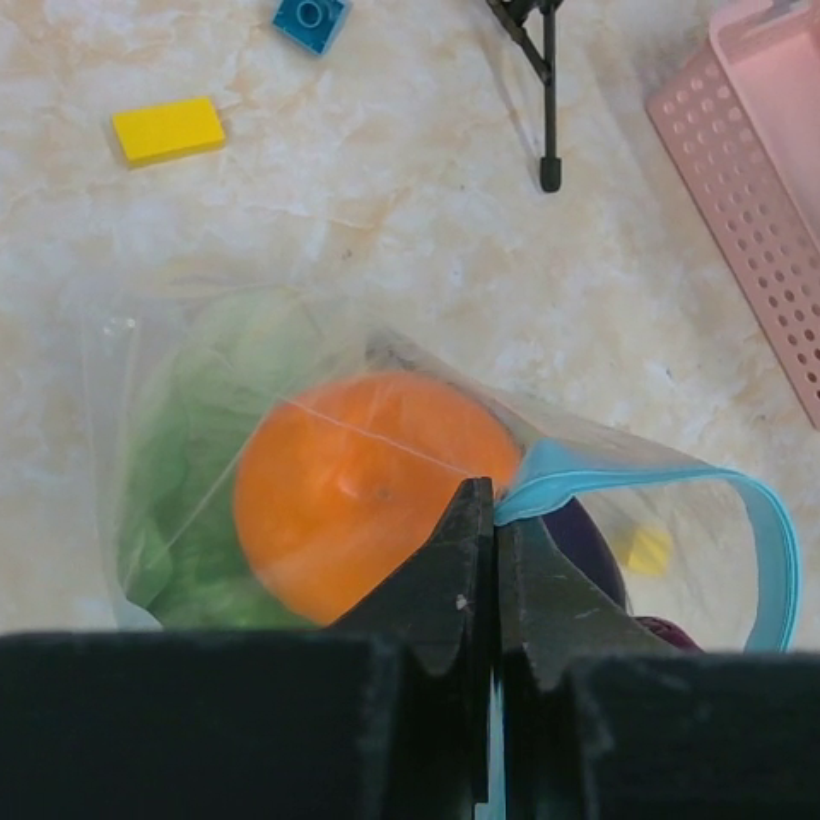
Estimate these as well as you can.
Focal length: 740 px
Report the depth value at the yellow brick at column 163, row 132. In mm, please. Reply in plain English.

From where the picture was taken, the yellow brick at column 163, row 132 is about 376 mm away.

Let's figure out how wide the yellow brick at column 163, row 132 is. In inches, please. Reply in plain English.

The width across the yellow brick at column 163, row 132 works out to 1.1 in.

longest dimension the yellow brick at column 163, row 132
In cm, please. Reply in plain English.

Based on the photo, the length of the yellow brick at column 163, row 132 is estimated at 5.0 cm.

